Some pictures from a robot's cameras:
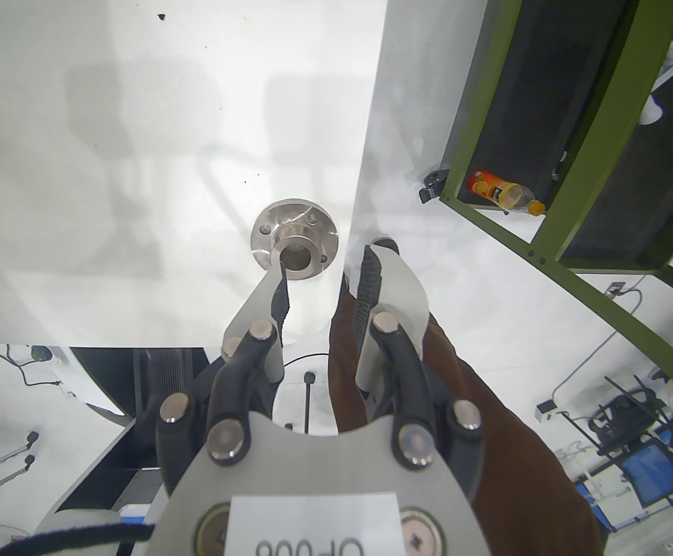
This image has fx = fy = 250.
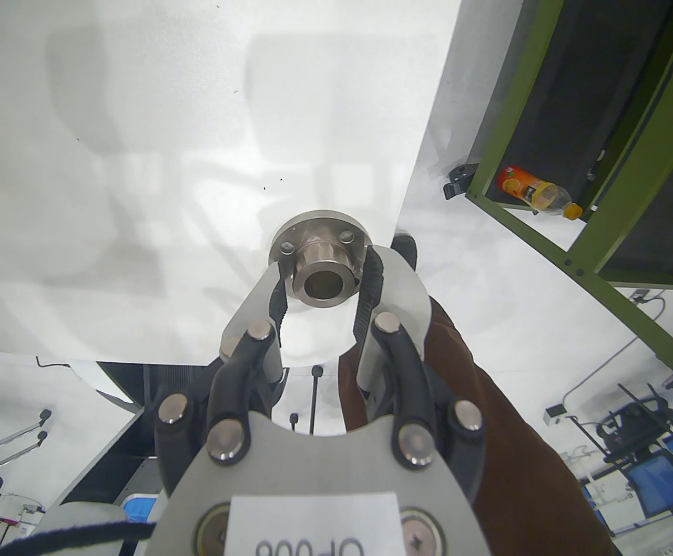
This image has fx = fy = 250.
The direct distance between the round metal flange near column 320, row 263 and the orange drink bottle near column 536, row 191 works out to 63.8 centimeters.
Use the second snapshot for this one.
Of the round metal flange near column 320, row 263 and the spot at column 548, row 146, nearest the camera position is the round metal flange near column 320, row 263.
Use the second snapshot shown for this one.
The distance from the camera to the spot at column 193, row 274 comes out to 13.6 centimeters.
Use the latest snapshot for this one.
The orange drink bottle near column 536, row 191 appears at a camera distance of 52.2 centimeters.
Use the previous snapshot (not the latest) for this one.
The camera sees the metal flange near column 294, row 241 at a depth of 14.4 centimeters.
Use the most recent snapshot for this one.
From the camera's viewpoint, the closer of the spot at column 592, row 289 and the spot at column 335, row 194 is the spot at column 335, row 194.
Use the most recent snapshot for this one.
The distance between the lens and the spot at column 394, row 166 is 10.8 centimeters.
